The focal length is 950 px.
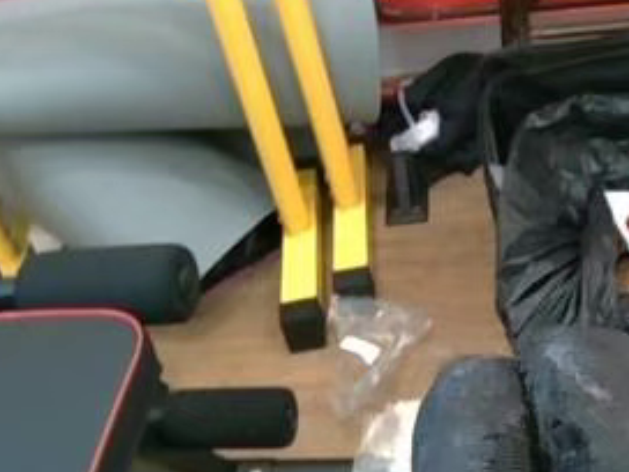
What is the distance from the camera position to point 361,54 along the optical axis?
4.173 ft

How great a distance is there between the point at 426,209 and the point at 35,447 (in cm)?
91.7

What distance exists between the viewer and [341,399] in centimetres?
113.9

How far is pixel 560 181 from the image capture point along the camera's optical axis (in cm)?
106.8

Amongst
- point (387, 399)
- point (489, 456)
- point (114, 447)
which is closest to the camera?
point (489, 456)

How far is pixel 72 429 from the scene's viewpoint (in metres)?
0.589

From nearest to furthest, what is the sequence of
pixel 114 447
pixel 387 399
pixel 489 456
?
pixel 489 456
pixel 114 447
pixel 387 399

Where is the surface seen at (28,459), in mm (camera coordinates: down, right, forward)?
(130, -162, 581)

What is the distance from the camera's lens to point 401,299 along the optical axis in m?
1.285

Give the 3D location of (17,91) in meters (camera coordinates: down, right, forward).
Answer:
(-0.178, -0.355, 1.214)

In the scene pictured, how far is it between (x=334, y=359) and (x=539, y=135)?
0.385 metres

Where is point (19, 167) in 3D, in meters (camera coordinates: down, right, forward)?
(-0.089, -0.373, 1.290)

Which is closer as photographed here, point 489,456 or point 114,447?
point 489,456

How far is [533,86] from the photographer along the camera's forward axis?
110.0 cm

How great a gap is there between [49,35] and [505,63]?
0.574m

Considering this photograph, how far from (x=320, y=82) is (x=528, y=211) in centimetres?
38.1

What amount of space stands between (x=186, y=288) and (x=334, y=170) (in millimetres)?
669

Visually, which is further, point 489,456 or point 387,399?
point 387,399

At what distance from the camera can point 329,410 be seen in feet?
3.827

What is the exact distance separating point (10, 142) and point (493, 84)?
2.048 ft

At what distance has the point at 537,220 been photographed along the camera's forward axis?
97.8 cm

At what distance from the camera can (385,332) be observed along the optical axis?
1.203 m
